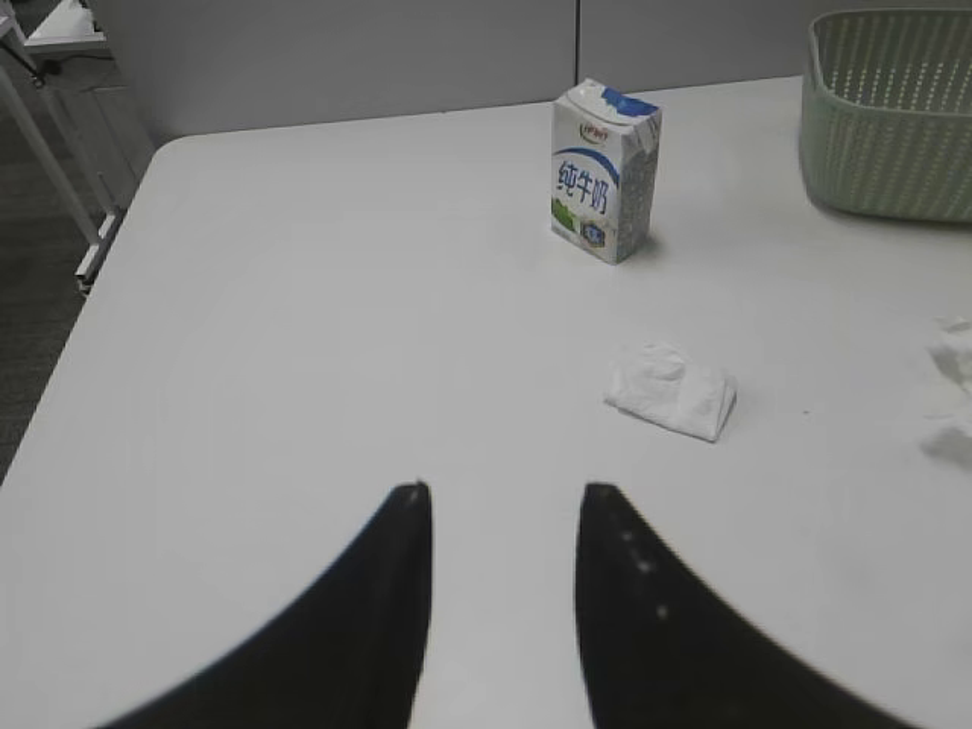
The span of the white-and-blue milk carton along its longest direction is 109mm.
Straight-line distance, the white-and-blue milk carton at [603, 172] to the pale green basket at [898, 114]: 178mm.
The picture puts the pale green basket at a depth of 454mm.
